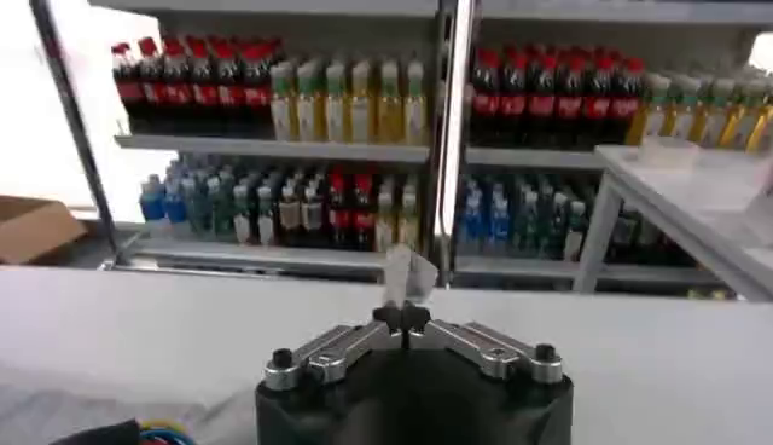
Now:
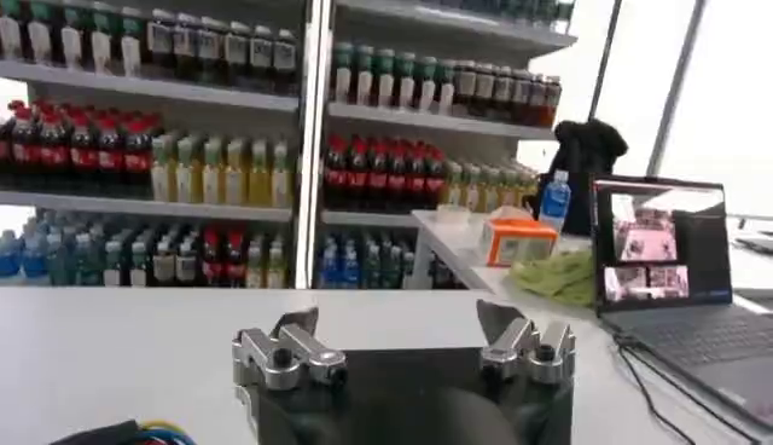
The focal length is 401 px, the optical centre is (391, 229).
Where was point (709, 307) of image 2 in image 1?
out of view
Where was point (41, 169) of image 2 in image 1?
[169, 110]
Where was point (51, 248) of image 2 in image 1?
[187, 193]
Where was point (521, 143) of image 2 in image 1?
[760, 38]
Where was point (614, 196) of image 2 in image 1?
out of view
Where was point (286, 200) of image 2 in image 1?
[422, 135]
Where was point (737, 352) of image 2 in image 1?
out of view
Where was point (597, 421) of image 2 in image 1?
out of view
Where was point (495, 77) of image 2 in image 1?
out of view
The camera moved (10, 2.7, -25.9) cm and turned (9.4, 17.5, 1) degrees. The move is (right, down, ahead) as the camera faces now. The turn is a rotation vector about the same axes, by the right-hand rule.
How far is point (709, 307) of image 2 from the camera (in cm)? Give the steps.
Match in image 1: out of view, so can't triangulate
Estimated depth: about 76.2 cm
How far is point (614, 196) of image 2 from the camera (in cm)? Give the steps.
Match in image 1: out of view, so can't triangulate
Estimated depth: about 71.2 cm
